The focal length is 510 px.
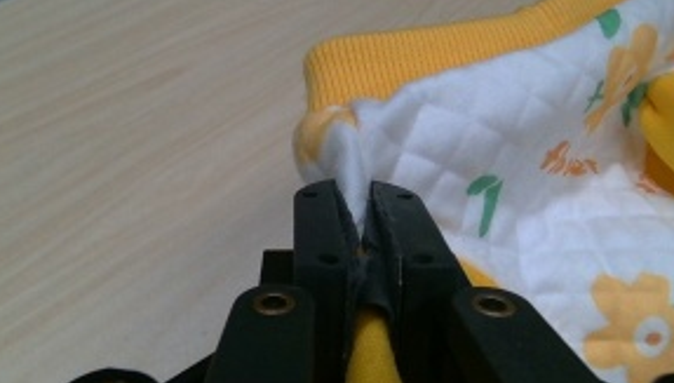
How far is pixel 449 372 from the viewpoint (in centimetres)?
7.2

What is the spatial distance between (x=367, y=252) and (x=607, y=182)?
77 millimetres

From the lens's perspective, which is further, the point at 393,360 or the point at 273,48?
the point at 273,48

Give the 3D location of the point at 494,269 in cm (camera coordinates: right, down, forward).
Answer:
(3.4, 1.7, 11.1)

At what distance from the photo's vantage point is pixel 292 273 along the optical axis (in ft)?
0.275

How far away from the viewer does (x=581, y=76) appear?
106 millimetres

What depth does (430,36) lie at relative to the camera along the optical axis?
0.353ft

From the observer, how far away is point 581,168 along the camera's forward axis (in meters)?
0.127

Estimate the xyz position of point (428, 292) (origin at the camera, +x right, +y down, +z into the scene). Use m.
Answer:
(0.013, 0.015, 0.076)

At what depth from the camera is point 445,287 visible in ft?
0.248

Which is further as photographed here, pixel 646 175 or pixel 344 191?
pixel 646 175

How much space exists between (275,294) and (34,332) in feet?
0.529

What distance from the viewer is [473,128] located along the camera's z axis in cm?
9.9

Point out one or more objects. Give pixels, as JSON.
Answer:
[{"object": "yellow ribbed band", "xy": [470, 48]}]

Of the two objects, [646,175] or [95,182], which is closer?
[646,175]

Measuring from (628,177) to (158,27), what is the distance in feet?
0.799

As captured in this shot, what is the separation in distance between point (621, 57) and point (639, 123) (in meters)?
0.030

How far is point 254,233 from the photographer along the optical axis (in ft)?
0.702
